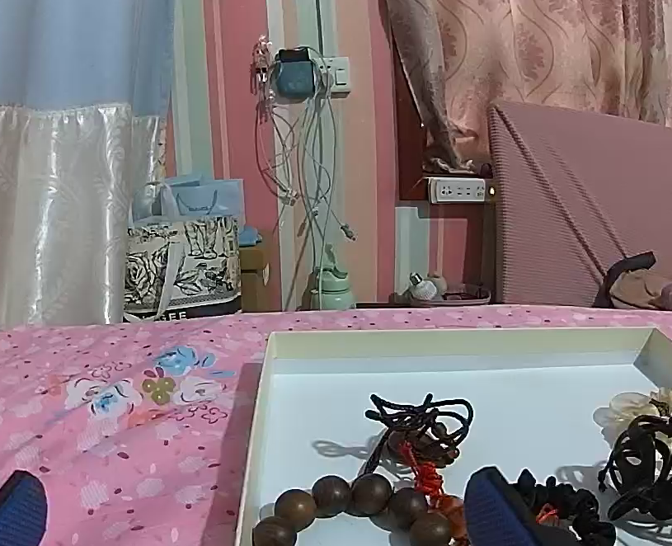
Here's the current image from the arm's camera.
Operator: distance from camera to the shallow white tray at <418, 352>, in inches?
Robot: 14.2 inches.
Operator: Compute the depth of the pink headboard at <665, 220> in camera coordinates. Give it in inches.
Robot: 46.9 inches.
Operator: What distance separates the spot at <560, 495> from the camera, in inches?
Robot: 8.1 inches.
Operator: Range to the spot at <566, 290>, in inches?
Robot: 46.1 inches.
